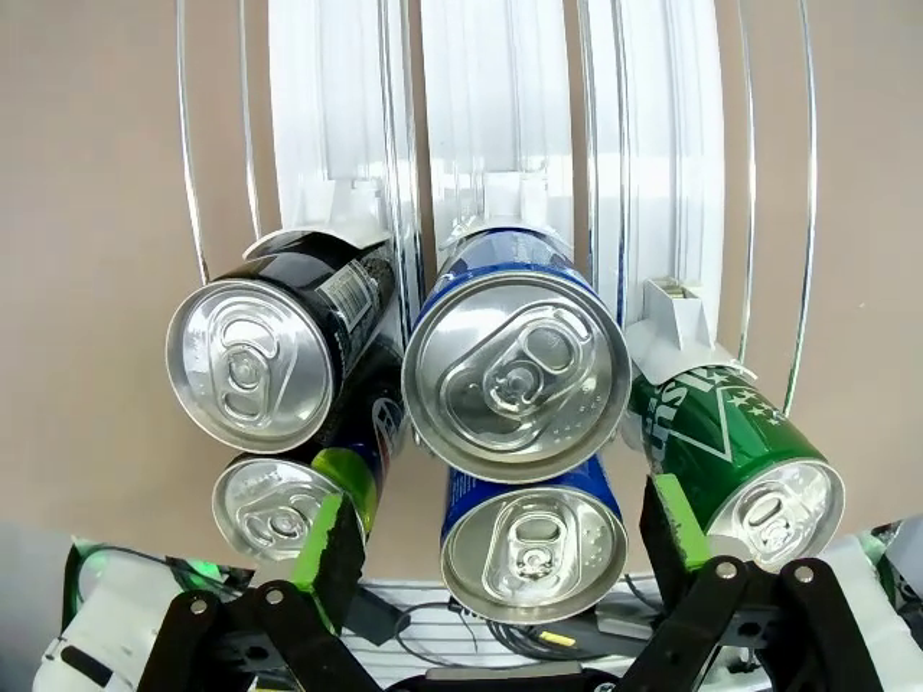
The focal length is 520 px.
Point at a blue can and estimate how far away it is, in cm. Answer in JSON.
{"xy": [517, 374], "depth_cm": 11.4}
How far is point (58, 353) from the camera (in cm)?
27.8
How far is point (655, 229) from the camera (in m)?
0.232
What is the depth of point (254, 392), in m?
0.136
